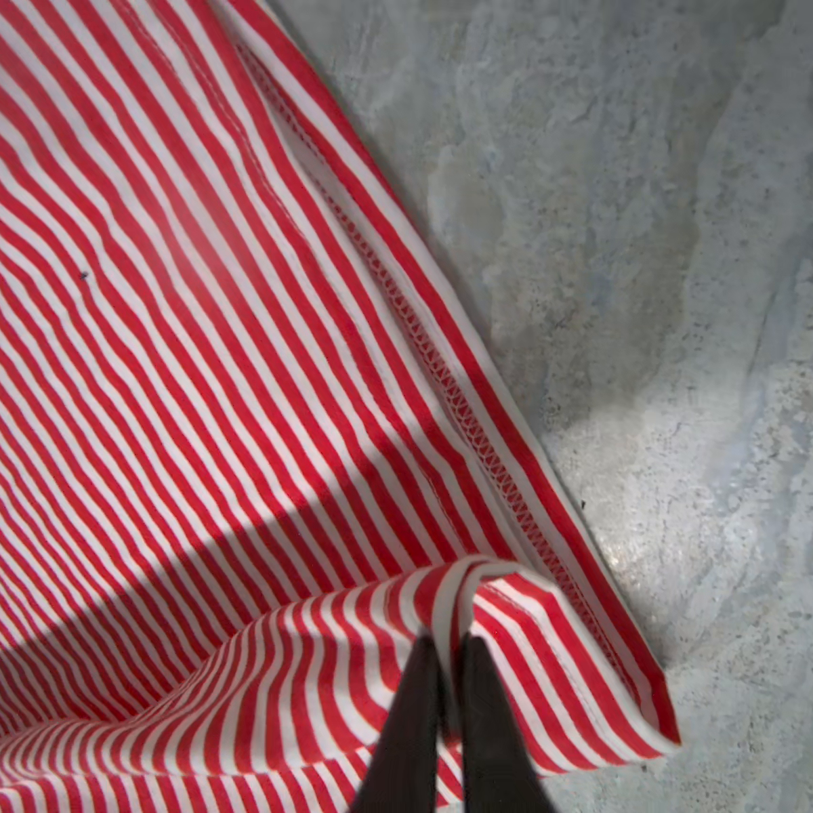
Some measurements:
The left-right offset of the striped cloth at 159,455 with respect to the end effector is 95 mm left.
The forward offset of the striped cloth at 159,455 from the gripper's fingertips along the tool axis is 70 mm.
Seen from the wrist camera, the striped cloth at 159,455 sits off the gripper axis vertically, at 2 mm up.
